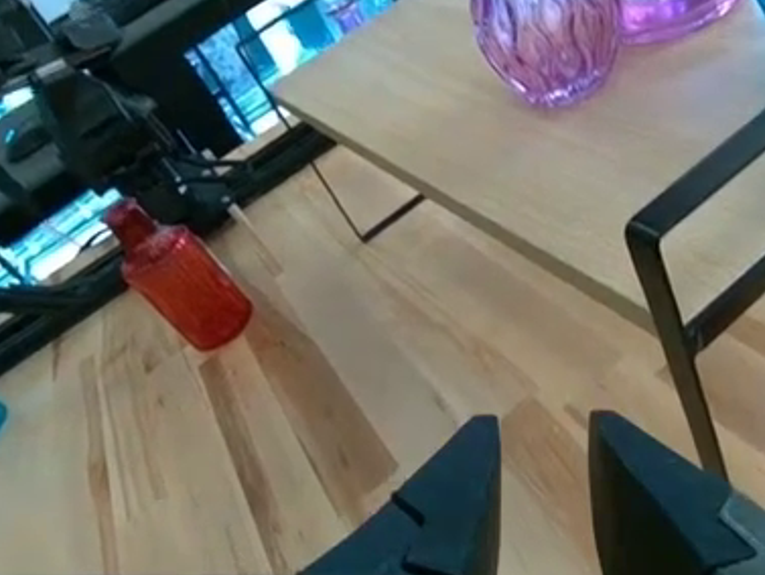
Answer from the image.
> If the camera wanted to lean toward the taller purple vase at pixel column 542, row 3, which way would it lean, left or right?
Right
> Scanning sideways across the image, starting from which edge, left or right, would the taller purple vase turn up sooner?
Right
